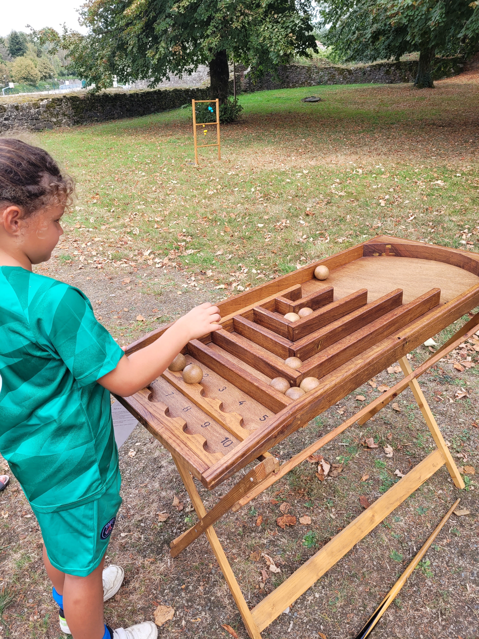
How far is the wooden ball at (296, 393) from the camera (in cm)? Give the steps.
Endpoints: (284, 393), (305, 393)
Real size ~ 8.3 cm
Apparent size = 305 - 284 = 21 px
Focal length ~ 410 px
Depth = focal length * real size / apparent size = 410 * 8.3 / 21 = 162.0 cm
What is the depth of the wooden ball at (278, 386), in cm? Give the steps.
Endpoints: (272, 379), (288, 389)
Real size ~ 7.6 cm
Apparent size = sqrt((288 - 272)**2 + (389 - 379)**2) = 19 px
Depth = focal length * real size / apparent size = 410 * 7.6 / 19 = 164.0 cm
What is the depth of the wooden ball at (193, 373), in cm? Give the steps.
Endpoints: (182, 373), (203, 373)
Real size ~ 8.7 cm
Apparent size = 203 - 182 = 21 px
Depth = focal length * real size / apparent size = 410 * 8.7 / 21 = 169.9 cm
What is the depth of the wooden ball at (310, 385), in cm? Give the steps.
Endpoints: (300, 388), (317, 379)
Real size ~ 8.0 cm
Apparent size = sqrt((317 - 300)**2 + (388 - 379)**2) = 19 px
Depth = focal length * real size / apparent size = 410 * 8.0 / 19 = 172.6 cm
